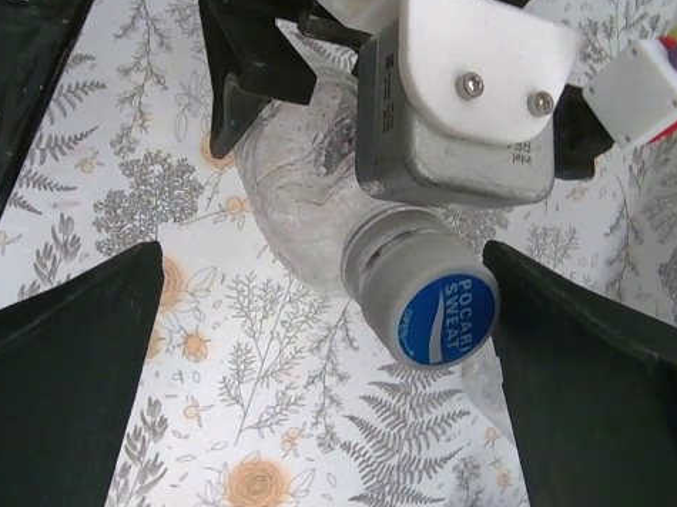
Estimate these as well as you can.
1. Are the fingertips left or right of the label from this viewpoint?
left
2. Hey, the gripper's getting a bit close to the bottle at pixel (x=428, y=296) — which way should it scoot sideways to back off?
left
